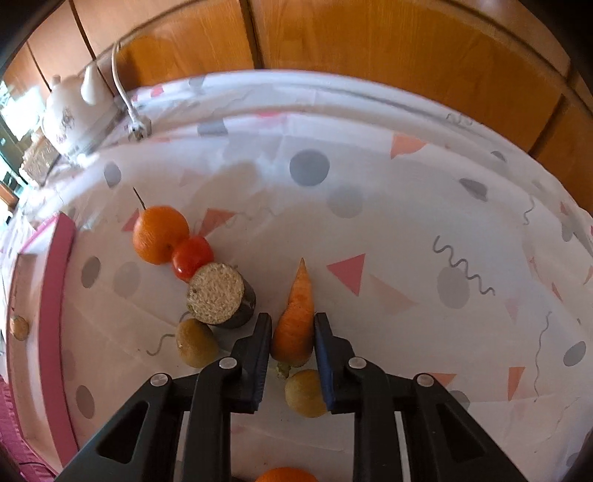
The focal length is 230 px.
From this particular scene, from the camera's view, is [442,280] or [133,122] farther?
[133,122]

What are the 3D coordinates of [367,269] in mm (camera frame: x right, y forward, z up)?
(48, 141, -7)

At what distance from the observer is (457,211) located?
0.139 m

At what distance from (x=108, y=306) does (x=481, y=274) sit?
0.296 metres

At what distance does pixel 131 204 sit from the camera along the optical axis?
178 millimetres

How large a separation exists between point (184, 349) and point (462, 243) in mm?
201

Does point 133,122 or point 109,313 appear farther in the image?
point 133,122

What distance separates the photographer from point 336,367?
0.077m

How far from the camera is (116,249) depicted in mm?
159

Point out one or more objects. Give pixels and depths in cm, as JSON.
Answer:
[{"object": "round log slice", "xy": [219, 297], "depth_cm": 11.4}, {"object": "red tomato", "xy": [192, 258], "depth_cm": 12.8}]

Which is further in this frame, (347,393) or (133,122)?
(133,122)

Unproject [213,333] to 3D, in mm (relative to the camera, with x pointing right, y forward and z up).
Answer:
(-49, 131, -47)

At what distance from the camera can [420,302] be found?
0.422 feet

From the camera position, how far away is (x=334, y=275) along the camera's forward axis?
0.141 metres

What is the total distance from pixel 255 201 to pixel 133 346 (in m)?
0.143

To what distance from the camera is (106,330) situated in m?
0.131

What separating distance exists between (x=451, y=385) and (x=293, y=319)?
114mm

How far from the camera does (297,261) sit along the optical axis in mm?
147
